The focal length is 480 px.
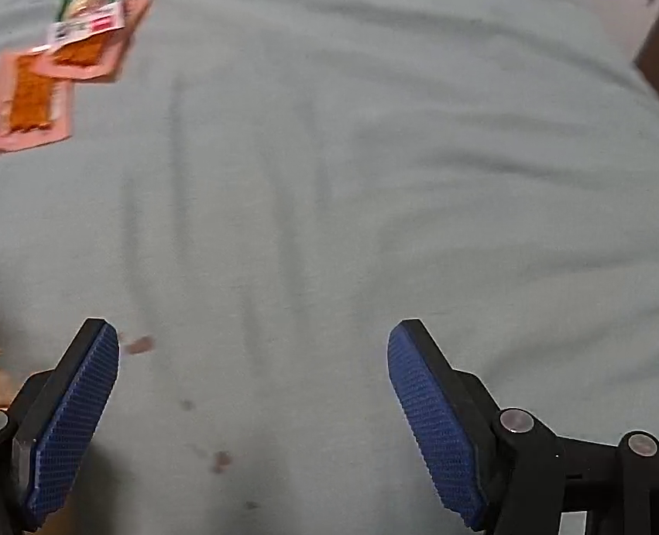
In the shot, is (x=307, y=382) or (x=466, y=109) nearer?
(x=307, y=382)

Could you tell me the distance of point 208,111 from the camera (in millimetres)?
360

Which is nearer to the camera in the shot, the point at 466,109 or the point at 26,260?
the point at 26,260

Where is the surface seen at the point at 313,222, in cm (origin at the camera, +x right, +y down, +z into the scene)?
(-1.0, -2.9, 31.6)

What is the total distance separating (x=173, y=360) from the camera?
26.6 centimetres

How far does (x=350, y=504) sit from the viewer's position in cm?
23.5

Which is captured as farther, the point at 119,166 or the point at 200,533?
the point at 119,166

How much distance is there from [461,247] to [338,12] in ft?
0.882

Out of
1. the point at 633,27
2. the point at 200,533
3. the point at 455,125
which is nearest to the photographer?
the point at 200,533

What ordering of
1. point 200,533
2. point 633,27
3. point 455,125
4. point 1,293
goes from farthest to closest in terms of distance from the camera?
point 633,27
point 455,125
point 1,293
point 200,533

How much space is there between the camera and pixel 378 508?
9.25 inches

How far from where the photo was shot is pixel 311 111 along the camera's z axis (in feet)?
1.194

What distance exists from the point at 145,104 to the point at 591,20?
1.660ft

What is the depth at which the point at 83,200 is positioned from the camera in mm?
316

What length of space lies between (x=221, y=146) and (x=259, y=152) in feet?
0.098

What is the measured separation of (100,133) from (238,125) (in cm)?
11.3

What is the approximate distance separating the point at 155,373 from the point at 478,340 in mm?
189

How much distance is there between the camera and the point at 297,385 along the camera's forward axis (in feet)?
0.870

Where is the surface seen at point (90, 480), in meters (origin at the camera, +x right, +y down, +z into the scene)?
(-0.125, 0.122, 0.227)

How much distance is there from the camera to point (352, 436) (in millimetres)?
253

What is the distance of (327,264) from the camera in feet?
0.991

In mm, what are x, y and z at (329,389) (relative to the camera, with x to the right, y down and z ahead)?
(1, 68, 265)

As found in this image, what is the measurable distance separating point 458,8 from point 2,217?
0.466 meters
